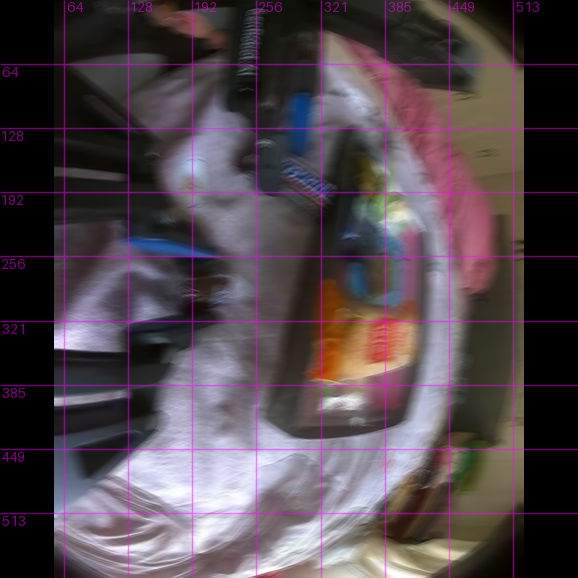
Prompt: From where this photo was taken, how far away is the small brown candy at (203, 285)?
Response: approximately 10 cm

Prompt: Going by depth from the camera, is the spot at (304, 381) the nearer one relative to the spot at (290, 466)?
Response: yep

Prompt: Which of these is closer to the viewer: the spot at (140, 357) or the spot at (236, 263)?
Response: the spot at (140, 357)

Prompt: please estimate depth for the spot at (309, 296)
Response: approximately 14 cm

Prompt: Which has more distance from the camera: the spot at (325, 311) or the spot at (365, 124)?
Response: the spot at (365, 124)

